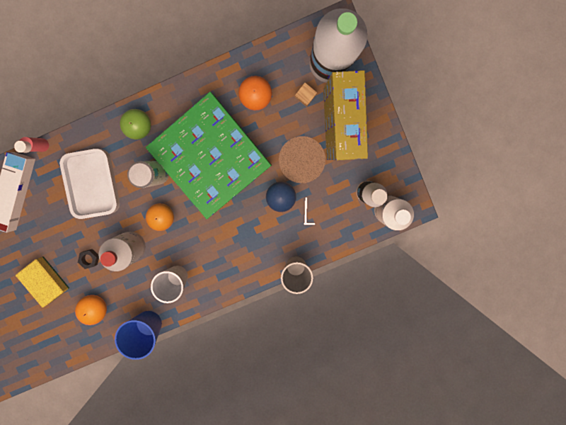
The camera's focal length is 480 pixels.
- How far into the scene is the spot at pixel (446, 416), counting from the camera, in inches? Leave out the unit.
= 32.0
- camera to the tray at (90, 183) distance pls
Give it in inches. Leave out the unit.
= 42.6
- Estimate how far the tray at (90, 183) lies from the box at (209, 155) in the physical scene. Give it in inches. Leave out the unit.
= 11.4
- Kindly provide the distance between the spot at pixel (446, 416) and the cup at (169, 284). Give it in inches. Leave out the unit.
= 24.7
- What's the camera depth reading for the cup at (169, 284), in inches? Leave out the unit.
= 43.1
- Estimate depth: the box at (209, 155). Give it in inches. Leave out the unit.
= 40.0
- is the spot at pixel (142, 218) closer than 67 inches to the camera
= yep
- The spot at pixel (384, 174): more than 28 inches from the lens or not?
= yep
